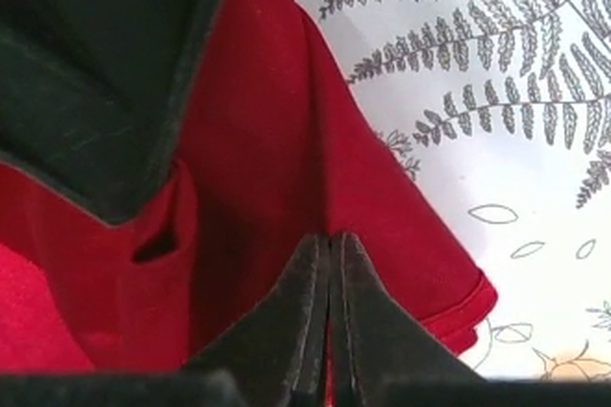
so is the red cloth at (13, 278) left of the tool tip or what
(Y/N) Y.
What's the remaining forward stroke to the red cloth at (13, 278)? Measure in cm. 1.7 centimeters forward.
